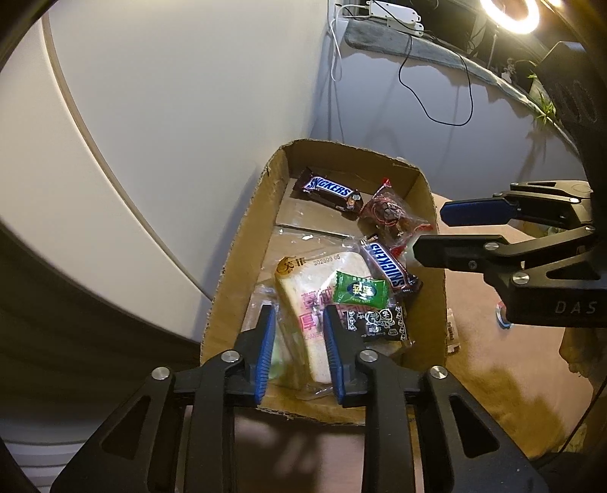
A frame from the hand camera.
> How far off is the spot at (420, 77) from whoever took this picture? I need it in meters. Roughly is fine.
0.42
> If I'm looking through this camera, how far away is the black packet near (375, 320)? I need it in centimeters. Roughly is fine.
16
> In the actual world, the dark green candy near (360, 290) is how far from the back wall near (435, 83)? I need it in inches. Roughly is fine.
24
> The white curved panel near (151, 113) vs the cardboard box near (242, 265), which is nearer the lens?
white curved panel
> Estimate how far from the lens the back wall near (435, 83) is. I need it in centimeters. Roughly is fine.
41
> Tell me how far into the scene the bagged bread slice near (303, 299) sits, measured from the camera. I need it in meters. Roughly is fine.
0.17
